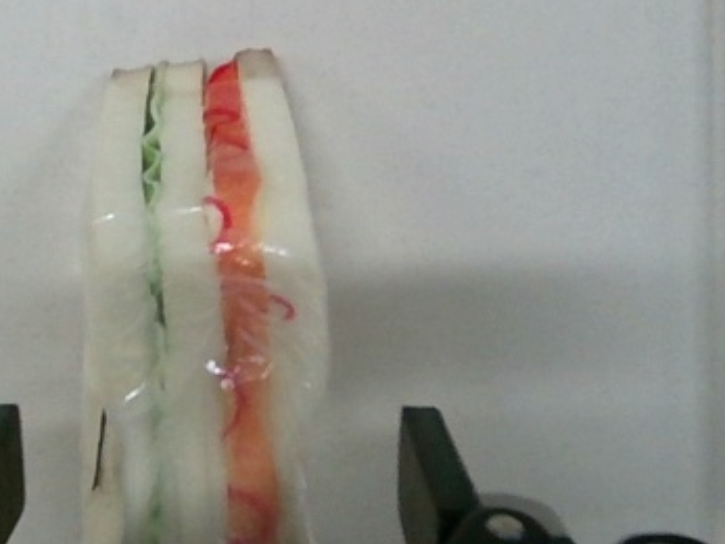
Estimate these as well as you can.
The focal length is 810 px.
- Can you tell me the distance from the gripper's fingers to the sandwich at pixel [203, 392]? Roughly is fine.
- Roughly 0.02 meters.
